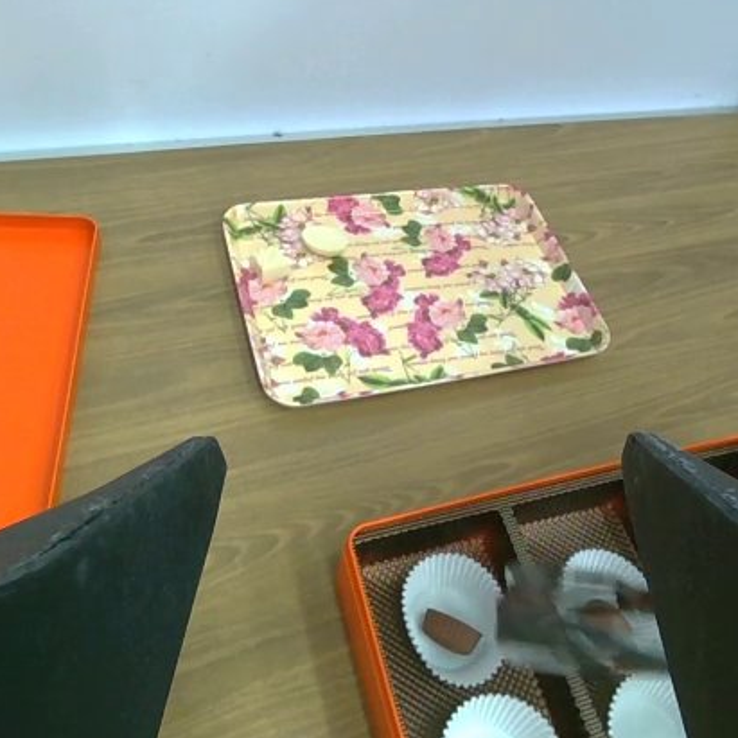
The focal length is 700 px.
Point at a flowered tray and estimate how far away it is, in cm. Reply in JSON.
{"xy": [451, 284], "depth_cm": 61.4}
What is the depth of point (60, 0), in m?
0.547
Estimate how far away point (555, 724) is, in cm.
40.3
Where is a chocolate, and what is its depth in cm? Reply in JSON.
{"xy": [444, 629], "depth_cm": 42.5}
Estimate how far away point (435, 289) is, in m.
0.607
